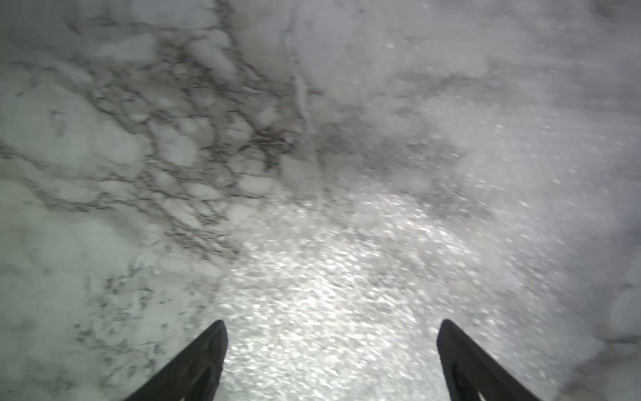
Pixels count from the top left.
(1) How big is the sideways gap from the hand to the bubble wrap near (346,243), and which way? Use centimeters.
Solution: right 1.6 cm
(2) Depth of the bubble wrap near (346,243) from the viewer? Use centimeters.
Solution: approximately 17.6 cm
